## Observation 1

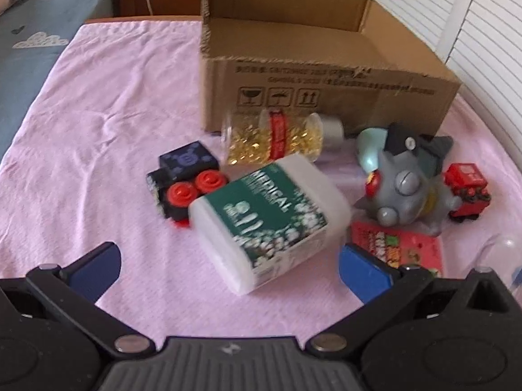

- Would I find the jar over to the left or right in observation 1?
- right
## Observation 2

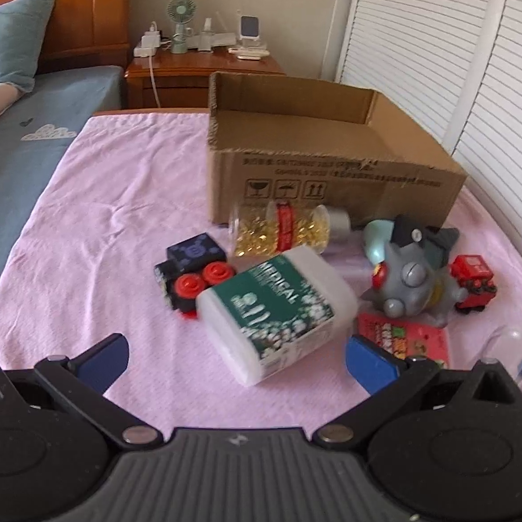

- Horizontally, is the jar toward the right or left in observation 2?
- right
